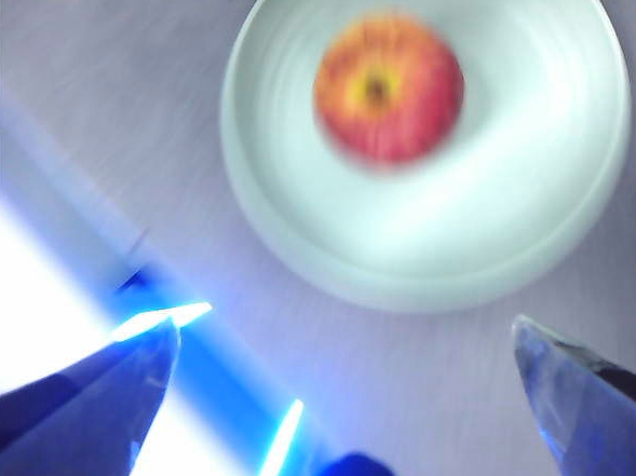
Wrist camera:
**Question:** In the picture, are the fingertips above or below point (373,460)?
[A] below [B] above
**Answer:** B

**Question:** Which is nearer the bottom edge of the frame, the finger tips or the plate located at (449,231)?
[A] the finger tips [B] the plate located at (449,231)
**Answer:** A

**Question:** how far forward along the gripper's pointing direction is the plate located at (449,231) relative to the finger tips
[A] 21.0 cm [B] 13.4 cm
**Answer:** B

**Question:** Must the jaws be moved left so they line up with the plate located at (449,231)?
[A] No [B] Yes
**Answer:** A

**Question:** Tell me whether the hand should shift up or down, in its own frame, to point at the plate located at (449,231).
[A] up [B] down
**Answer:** B

